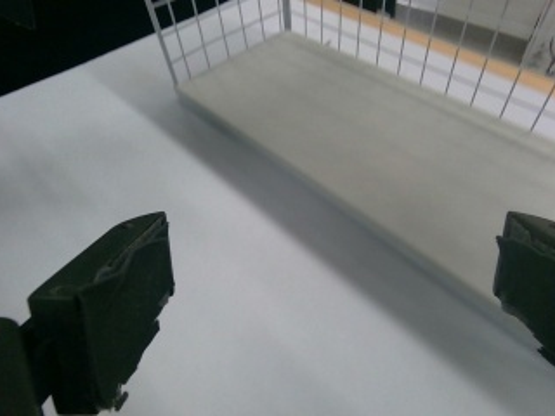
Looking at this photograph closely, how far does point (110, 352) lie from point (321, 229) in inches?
8.24

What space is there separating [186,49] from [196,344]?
1.138 feet

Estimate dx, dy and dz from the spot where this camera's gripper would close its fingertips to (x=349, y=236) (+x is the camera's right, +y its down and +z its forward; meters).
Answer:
(0.034, 0.013, 0.148)

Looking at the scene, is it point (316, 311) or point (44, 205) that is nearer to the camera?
point (316, 311)

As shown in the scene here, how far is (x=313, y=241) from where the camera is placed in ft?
0.86

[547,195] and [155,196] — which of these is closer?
[547,195]

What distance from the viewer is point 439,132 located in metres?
0.29

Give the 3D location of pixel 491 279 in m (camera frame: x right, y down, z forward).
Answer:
(0.124, 0.042, 0.210)

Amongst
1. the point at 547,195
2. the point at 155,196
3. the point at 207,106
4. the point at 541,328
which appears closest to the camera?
the point at 541,328

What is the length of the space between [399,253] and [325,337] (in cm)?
7.5

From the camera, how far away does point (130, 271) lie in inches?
2.87

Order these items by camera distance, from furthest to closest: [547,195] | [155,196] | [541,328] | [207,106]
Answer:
[207,106] → [155,196] → [547,195] → [541,328]

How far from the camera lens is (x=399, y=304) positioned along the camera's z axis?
225 millimetres

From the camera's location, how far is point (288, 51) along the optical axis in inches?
15.73

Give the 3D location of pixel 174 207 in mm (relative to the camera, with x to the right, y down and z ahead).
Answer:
(-79, -1, 296)

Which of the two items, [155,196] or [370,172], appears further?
[155,196]

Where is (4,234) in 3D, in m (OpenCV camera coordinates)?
(-0.206, 0.020, 0.297)

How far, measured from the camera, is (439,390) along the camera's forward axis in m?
0.19

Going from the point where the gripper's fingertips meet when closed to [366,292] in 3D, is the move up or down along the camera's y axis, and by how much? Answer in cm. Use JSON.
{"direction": "down", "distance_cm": 4.6}

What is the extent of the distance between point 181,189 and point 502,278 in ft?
0.84

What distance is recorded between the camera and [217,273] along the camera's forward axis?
254 mm

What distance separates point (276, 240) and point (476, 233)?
13.1cm

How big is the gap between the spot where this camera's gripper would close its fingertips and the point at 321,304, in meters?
0.13

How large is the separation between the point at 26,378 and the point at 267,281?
19.6 cm

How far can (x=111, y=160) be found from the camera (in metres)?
0.34

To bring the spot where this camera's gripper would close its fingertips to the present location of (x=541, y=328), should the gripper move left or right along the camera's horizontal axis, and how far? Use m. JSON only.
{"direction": "right", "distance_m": 0.040}

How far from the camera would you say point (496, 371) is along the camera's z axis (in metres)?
0.19
